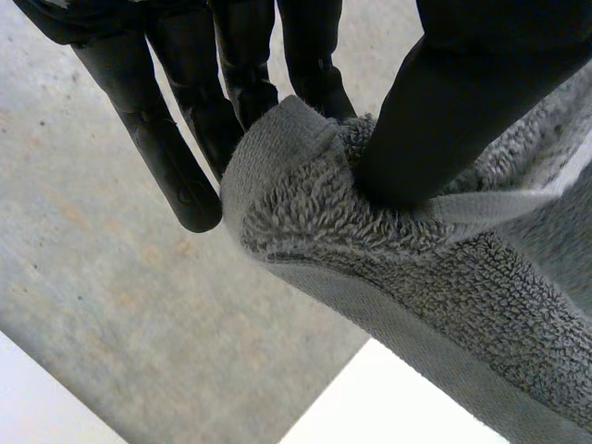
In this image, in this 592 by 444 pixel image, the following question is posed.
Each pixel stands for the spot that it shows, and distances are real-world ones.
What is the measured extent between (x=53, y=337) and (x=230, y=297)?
1.049 feet

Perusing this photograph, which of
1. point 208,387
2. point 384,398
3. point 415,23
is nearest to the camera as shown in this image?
point 384,398

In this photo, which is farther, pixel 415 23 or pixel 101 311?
pixel 415 23

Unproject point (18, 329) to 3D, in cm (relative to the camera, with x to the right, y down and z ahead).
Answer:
(-49.1, 18.4, 63.3)

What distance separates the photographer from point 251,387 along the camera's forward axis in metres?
0.715

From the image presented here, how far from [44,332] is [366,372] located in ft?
1.936

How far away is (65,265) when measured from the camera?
65.2cm

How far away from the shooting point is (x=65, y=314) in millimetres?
649

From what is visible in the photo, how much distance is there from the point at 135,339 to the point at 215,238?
238 mm

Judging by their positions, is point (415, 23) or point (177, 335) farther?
point (415, 23)

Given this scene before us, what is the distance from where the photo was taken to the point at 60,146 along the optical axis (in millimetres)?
656

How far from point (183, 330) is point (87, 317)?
172mm

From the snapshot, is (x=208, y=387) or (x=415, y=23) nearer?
(x=208, y=387)

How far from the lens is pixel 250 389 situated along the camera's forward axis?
71.5 centimetres

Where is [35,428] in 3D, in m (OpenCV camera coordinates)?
(-0.414, 0.323, 0.571)

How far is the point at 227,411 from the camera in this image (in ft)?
2.306

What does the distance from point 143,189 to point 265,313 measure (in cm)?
33.5

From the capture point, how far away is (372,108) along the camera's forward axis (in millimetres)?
803

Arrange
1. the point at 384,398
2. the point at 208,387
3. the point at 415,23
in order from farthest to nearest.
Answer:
1. the point at 415,23
2. the point at 208,387
3. the point at 384,398

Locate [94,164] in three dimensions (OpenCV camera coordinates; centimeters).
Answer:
(-37.4, -11.3, 66.8)

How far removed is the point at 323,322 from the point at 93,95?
0.626 meters

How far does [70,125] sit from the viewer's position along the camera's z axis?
0.661 m

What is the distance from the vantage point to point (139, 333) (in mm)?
674
